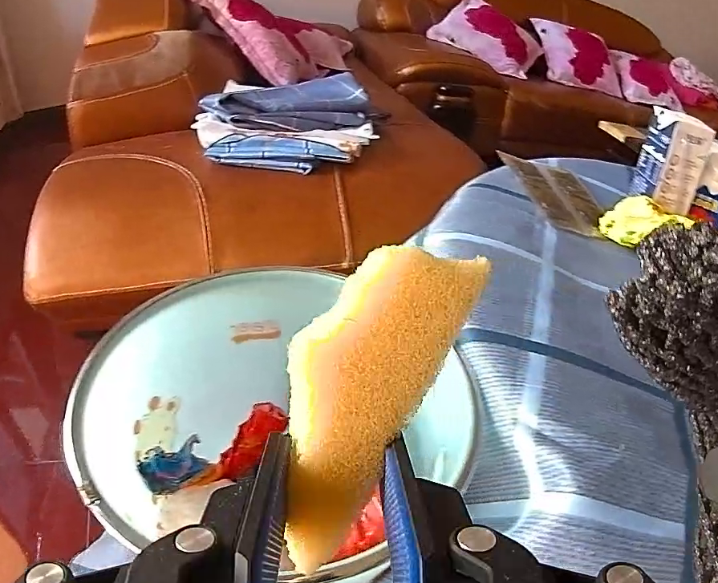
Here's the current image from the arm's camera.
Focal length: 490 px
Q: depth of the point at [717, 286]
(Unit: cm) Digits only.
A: 9.3
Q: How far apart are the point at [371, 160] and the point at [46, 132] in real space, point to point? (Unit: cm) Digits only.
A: 210.7
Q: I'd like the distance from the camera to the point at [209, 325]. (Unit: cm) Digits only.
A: 33.2
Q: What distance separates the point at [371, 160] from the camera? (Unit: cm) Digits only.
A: 100.2
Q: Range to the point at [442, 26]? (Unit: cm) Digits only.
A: 206.1
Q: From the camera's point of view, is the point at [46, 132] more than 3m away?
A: No.
